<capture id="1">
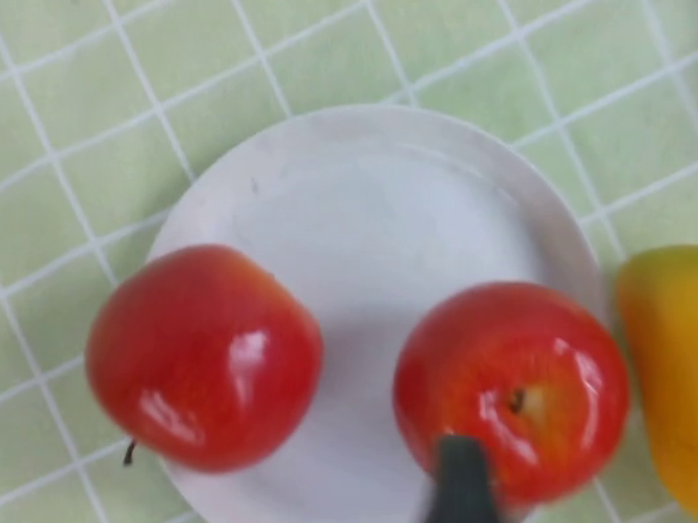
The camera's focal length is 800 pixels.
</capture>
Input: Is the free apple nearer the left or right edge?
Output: Left.
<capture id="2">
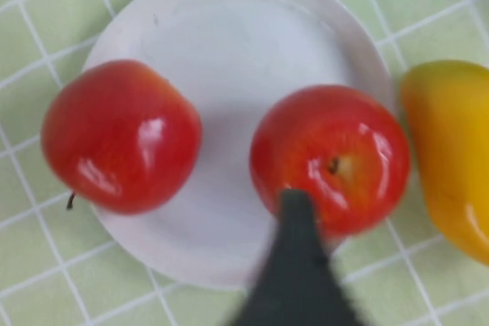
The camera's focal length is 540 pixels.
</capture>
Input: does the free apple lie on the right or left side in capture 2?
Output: Left.
